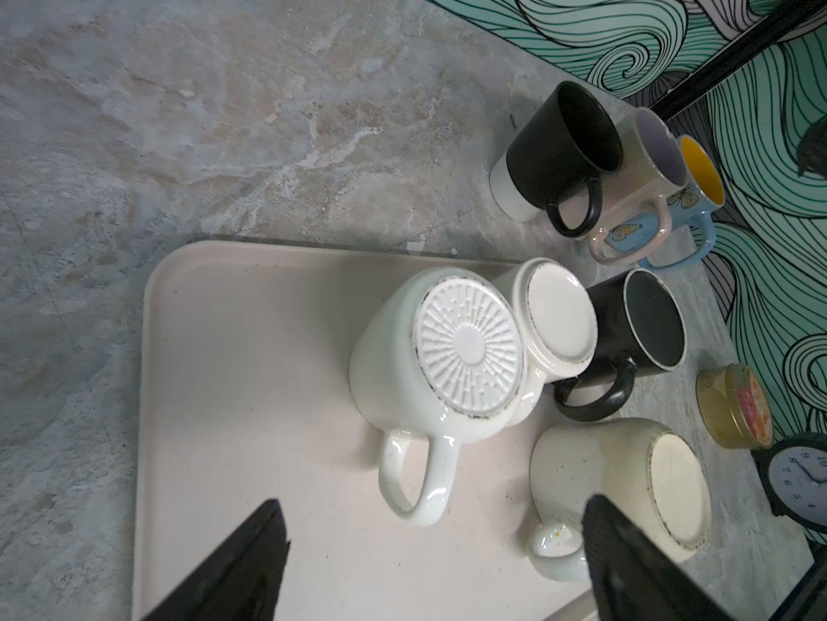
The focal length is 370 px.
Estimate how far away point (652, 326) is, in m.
0.284
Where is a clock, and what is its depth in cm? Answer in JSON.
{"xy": [821, 476], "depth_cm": 45.2}
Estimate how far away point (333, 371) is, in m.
0.245
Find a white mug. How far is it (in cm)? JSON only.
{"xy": [439, 353], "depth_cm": 18.8}
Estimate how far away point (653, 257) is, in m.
0.533
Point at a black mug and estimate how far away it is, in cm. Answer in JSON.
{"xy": [567, 148], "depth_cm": 30.8}
